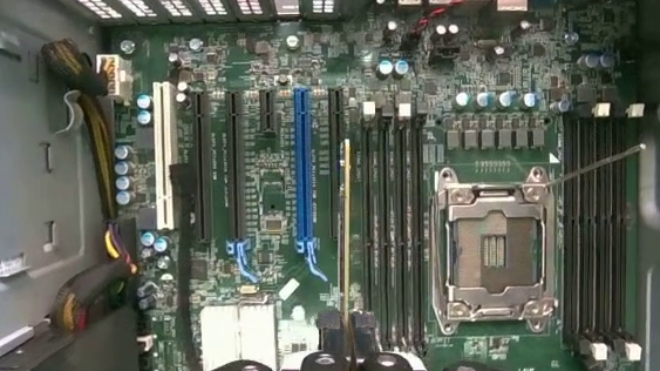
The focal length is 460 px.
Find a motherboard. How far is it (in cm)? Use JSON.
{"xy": [372, 162], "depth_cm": 28.1}
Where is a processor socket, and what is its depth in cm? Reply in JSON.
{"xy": [491, 231], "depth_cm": 28.2}
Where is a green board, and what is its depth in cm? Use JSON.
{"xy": [246, 56], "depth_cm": 28.1}
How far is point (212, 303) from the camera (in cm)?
28.7
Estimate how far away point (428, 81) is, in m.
0.282
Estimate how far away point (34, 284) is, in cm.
21.1
